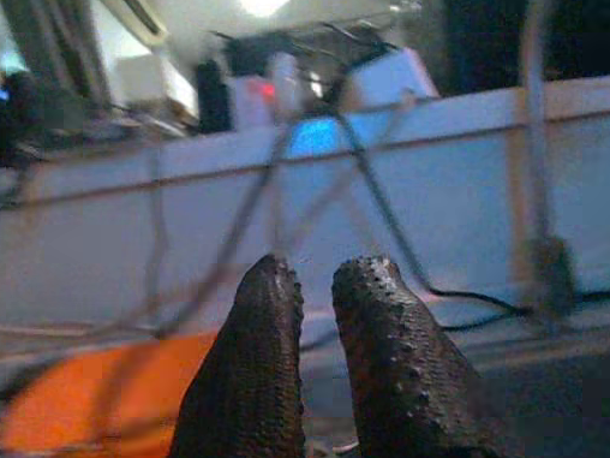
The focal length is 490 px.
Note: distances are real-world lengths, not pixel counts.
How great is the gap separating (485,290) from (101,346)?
0.400 metres

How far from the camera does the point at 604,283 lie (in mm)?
528

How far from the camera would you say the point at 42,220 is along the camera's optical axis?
479mm

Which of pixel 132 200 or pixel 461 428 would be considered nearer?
pixel 461 428

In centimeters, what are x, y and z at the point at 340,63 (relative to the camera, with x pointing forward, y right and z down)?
(49.5, 3.5, -16.5)

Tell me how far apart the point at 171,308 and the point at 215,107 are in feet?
0.746

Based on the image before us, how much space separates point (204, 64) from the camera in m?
0.558

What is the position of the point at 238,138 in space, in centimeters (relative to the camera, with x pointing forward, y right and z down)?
(47.3, -6.5, -8.6)

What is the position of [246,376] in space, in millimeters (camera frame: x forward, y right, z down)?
(67, -8, 21)

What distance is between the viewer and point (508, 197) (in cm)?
49.7

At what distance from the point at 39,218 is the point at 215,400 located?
49.0 centimetres

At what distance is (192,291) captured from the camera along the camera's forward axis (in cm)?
48.5

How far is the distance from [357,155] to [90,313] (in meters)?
0.314

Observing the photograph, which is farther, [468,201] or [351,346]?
[468,201]

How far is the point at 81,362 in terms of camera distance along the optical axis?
38.6cm

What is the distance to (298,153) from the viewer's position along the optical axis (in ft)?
1.552

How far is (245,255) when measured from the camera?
19.08 inches

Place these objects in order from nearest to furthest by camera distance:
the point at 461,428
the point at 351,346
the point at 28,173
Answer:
the point at 461,428, the point at 351,346, the point at 28,173

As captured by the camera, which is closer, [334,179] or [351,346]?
[351,346]

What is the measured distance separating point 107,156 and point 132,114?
52 mm

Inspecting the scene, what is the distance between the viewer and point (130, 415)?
373mm

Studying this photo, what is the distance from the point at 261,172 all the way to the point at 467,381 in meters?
0.419

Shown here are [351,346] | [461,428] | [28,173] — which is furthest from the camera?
[28,173]
